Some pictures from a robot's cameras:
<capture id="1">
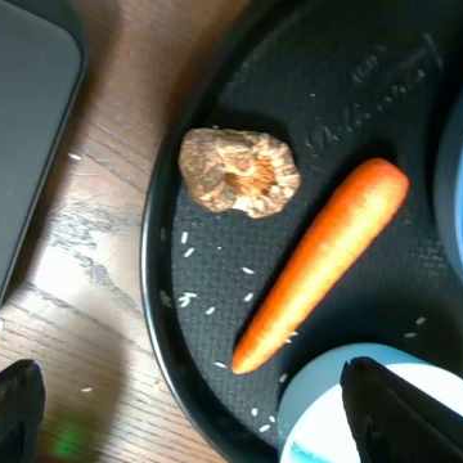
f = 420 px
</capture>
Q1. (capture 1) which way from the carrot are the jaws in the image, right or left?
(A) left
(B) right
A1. A

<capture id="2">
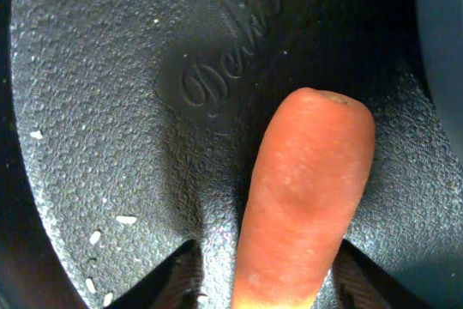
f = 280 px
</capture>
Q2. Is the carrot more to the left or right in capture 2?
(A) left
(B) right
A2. B

